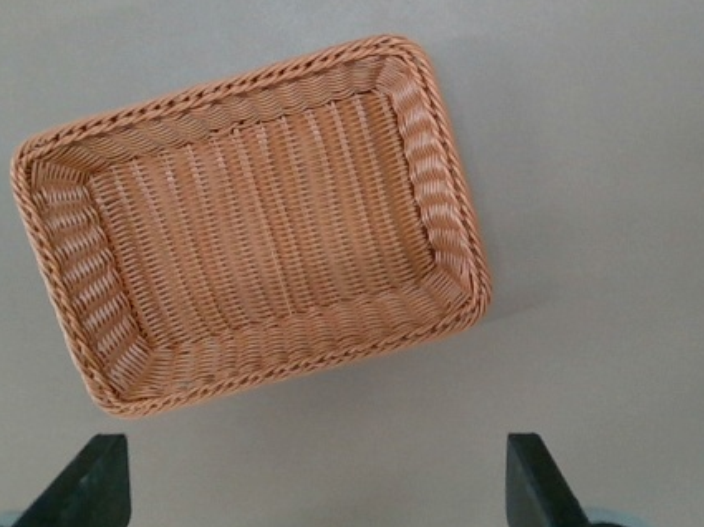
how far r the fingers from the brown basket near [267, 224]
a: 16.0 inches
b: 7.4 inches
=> a
